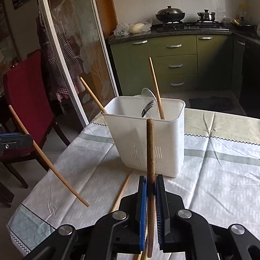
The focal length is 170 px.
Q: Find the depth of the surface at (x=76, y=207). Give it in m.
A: 0.35 m
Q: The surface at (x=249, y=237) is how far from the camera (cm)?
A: 5 cm
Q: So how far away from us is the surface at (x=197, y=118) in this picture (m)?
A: 0.49 m
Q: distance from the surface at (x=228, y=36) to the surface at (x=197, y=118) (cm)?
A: 146 cm
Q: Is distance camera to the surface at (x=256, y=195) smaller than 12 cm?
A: nope
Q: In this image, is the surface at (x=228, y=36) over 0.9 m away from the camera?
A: yep
